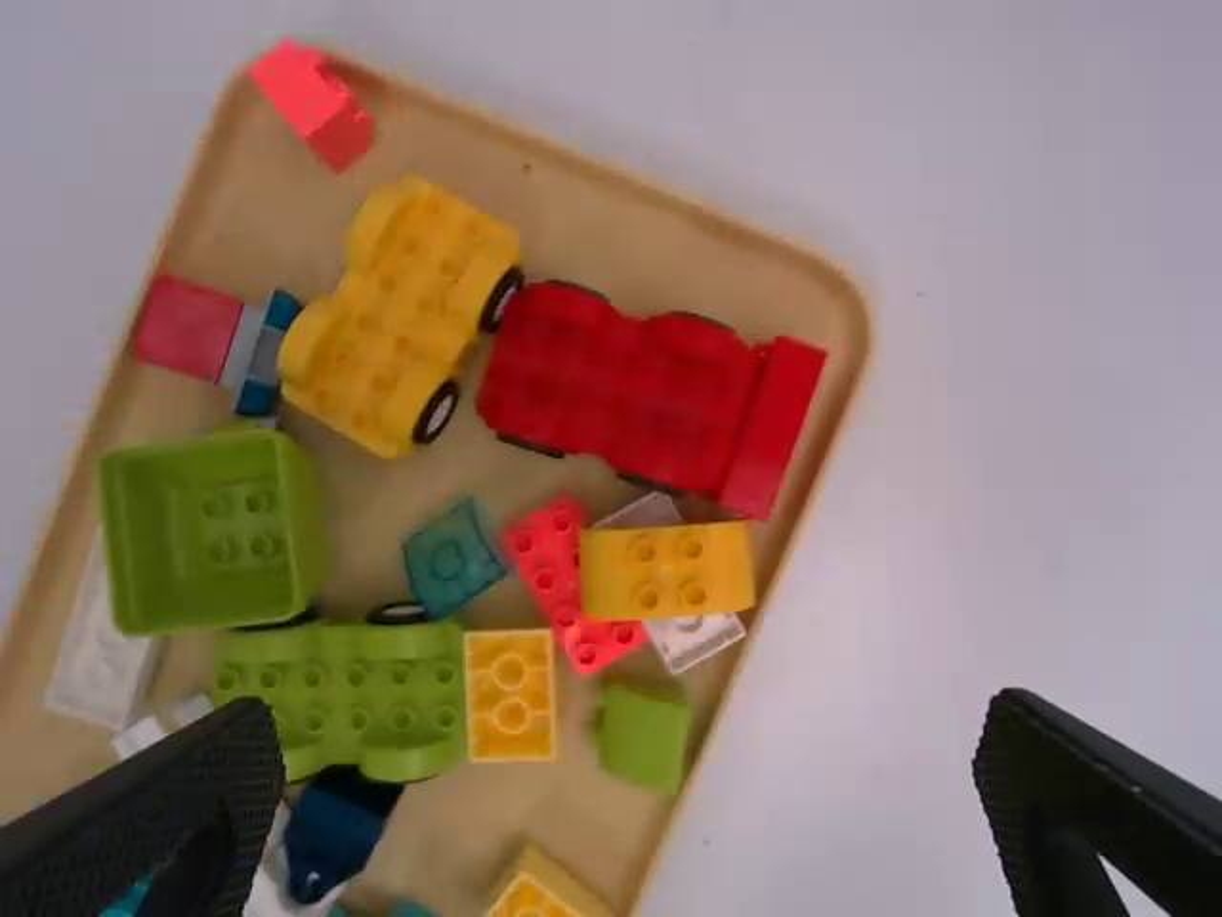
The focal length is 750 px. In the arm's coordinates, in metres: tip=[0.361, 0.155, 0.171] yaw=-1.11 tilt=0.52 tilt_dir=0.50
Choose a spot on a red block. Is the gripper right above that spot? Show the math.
Red block: at (294, 77)
Spot straight below the gripper: (641, 595)
Gap right in the image ≈ -0.122 m
Gap up in the image ≈ 0.184 m
Image right, in the arm's axes = (cos(yaw), sin(yaw)) = (cos(-1.11), sin(-1.11)) = (0.445, -0.896)
Image up, in the arm's axes = (-sin(yaw), cos(yaw)) = (0.896, 0.445)
Move = gap right × image right + gap up × image up = -0.122 × (0.445, -0.896) + 0.184 × (0.896, 0.445) = (0.111, 0.191) m
Target = tip + move = (0.361, 0.155) + (0.111, 0.191) = (0.472, 0.346) m
Length of the move = √(0.111² + 0.191²) = 0.221 m
Lined up (within 0.02 m)? 0.221 ≥ 0.02, so no
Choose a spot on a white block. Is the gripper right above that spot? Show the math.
White block: at (104, 667)
Spot straight below the gripper: (641, 595)
Gap right in the image ≈ -0.207 m
Gap up in the image ≈ -0.029 m
Image right, in the arm's axes = (cos(yaw), sin(yaw)) = (cos(-1.11), sin(-1.11)) = (0.445, -0.896)
Image up, in the arm's axes = (-sin(yaw), cos(yaw)) = (0.896, 0.445)
Move = gap right × image right + gap up × image up = -0.207 × (0.445, -0.896) + (-0.029) × (0.896, 0.445) = (-0.118, 0.173) m
Target = tip + move = (0.361, 0.155) + (-0.118, 0.173) = (0.243, 0.328) m
Length of the move = √((-0.118)² + 0.173²) = 0.209 m
Lined up (within 0.02 m)? 0.209 ≥ 0.02, so no
